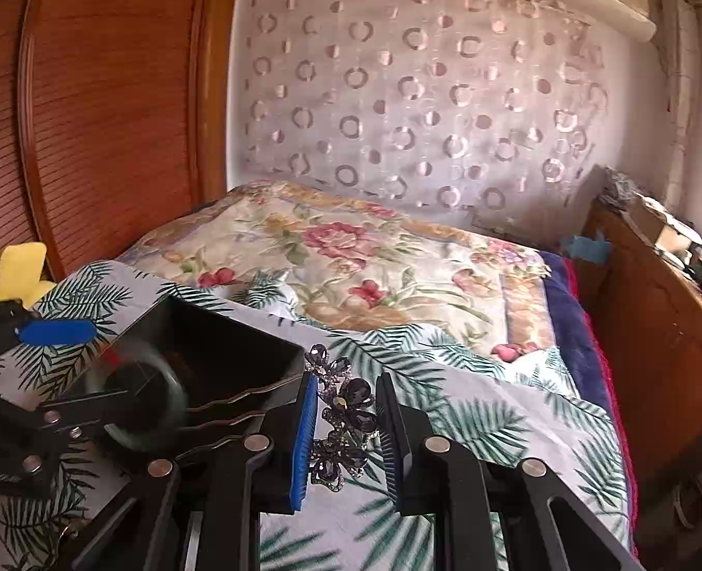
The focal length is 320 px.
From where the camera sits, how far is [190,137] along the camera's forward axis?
1045 millimetres

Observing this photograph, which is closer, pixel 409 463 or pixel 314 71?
pixel 409 463

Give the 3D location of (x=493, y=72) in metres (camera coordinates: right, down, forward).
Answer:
(0.799, -1.214, 1.368)

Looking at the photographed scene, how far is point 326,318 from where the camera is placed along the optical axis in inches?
28.14

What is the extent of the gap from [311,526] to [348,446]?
3.80 inches

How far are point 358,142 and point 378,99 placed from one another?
0.304 meters

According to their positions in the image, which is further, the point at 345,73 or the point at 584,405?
the point at 345,73

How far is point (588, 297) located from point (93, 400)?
1877 millimetres

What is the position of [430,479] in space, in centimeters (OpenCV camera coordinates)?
(2.0, 4.8, 6.7)

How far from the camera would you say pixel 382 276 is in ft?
2.952

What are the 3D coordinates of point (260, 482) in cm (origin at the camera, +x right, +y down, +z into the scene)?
(-2.1, 4.6, 6.3)

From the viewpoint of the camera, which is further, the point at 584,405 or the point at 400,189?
the point at 400,189

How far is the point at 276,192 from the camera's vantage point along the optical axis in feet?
4.193

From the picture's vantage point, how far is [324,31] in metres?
1.476

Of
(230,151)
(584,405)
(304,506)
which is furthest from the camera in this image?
(230,151)

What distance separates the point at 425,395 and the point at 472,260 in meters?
0.916

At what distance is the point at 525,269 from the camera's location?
1047mm

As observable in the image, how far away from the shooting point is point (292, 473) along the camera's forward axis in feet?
0.220

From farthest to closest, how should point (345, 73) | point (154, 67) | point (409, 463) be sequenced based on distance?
1. point (345, 73)
2. point (154, 67)
3. point (409, 463)

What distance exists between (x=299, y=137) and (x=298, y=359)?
201.2cm

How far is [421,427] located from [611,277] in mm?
1768

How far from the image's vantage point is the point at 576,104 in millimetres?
1272

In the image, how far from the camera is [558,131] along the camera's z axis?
139.7 cm
